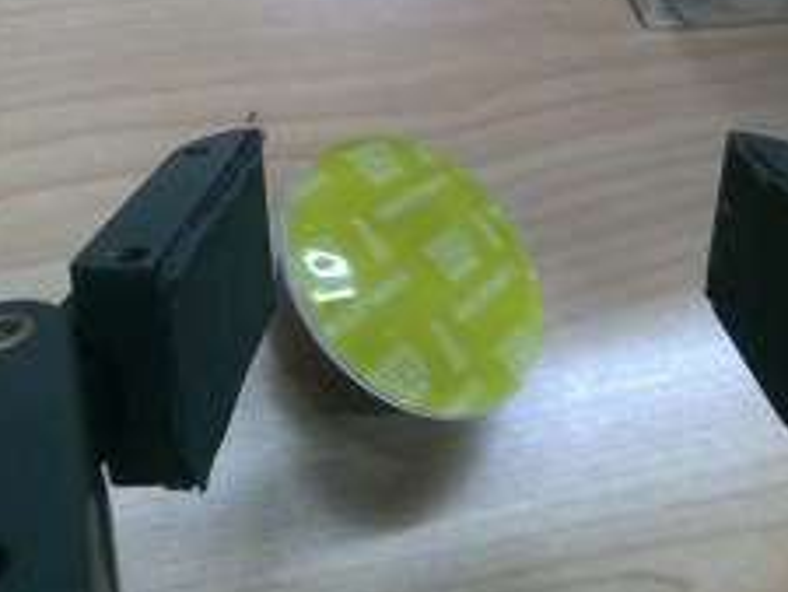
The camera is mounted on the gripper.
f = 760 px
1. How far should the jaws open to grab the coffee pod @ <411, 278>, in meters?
0.052 m
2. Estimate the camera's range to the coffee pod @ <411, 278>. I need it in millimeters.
130 mm
